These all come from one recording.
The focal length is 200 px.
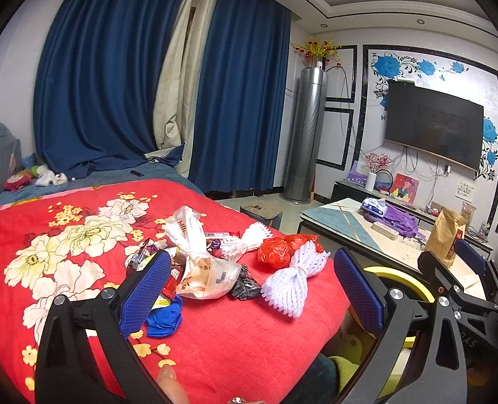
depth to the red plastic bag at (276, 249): 1.0 ft
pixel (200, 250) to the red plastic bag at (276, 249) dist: 0.4 ft
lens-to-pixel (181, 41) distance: 4.2 ft
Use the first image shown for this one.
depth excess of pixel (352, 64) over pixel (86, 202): 4.9 ft
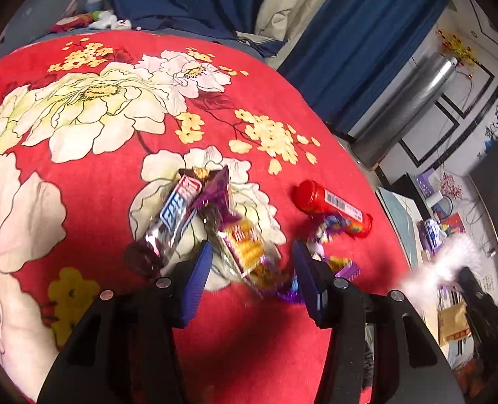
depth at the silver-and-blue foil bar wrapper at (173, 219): 0.3 ft
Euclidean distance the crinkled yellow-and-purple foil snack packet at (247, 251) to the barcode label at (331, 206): 0.3 ft
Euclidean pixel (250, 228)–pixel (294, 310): 0.2 ft
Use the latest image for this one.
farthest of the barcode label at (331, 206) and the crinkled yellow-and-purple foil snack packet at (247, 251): The barcode label
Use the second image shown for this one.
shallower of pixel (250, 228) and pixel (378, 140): Pixel (250, 228)
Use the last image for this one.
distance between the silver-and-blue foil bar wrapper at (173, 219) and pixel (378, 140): 7.8 ft
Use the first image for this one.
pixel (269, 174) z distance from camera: 8.1 ft
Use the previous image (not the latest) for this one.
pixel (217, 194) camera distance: 7.4 ft
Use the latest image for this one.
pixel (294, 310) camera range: 0.4 ft
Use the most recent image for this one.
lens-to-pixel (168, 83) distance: 0.6 ft
